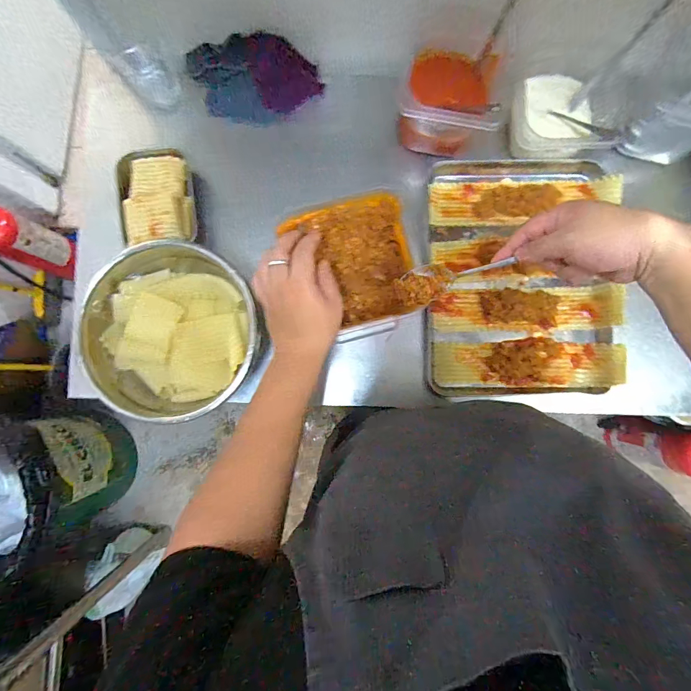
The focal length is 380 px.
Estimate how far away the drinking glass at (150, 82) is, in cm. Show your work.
Edge pixels: (122, 51), (177, 106)
Real size ≈ 13.3 cm
Size in the image = √((177 - 122)² + (106 - 51)²) = 78 px
Distance = focal length · real size / size in the image = 380 · 13.3 / 78 = 64.8 cm
